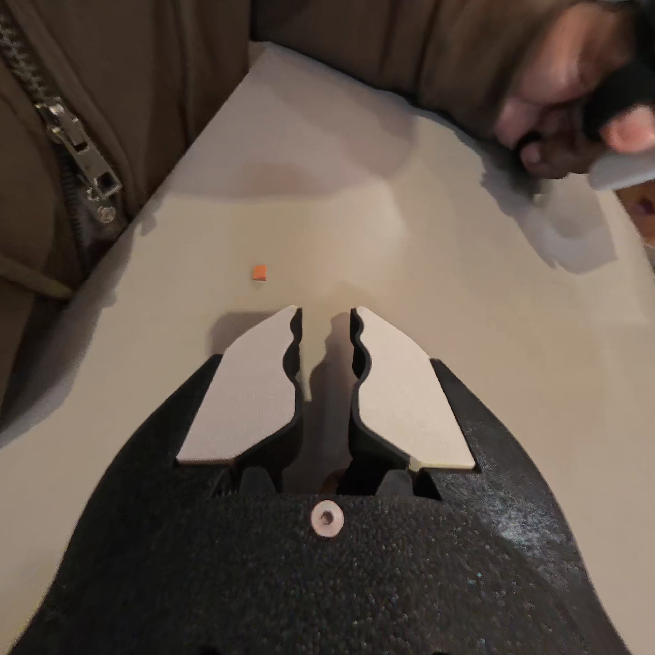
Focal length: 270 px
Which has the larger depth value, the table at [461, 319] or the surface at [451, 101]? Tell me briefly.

The surface at [451, 101] lies farther out.

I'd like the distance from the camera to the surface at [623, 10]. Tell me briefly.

The surface at [623, 10] sits about 14.1 centimeters away.

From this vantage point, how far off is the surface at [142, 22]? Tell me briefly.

13.7 centimeters.

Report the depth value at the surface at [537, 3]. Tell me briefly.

The surface at [537, 3] sits about 16.5 centimeters away.

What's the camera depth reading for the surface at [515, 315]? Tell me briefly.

It's 18.9 centimeters away.

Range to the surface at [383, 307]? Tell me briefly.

Somewhere near 17.3 centimeters.

